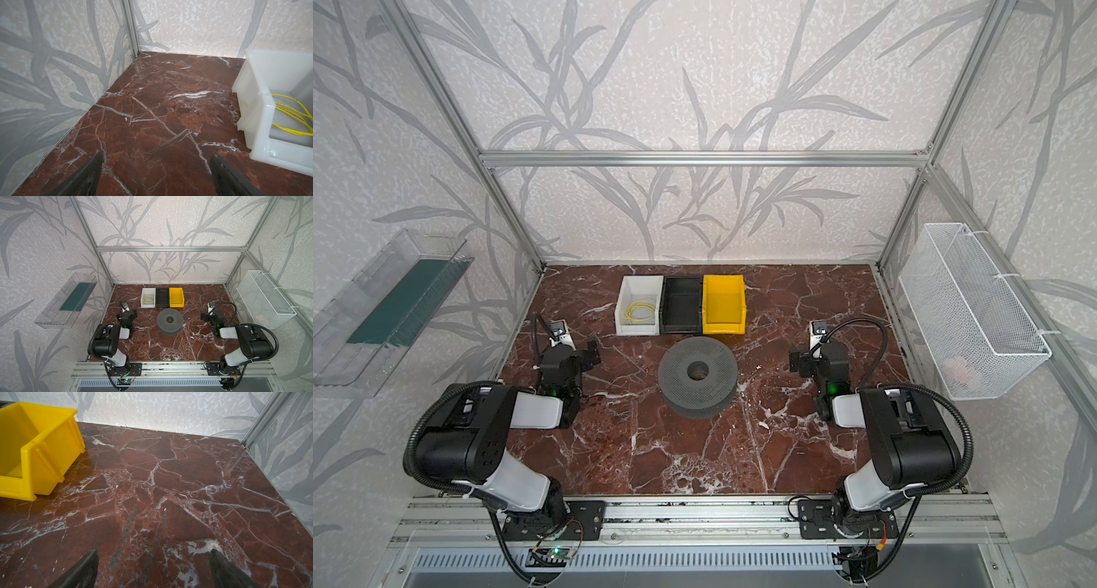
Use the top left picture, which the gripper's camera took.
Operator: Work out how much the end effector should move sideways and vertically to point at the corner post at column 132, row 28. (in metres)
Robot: Left by 0.083 m, then up by 0.119 m
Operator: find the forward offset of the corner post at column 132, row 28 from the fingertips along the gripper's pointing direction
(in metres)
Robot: 0.418 m
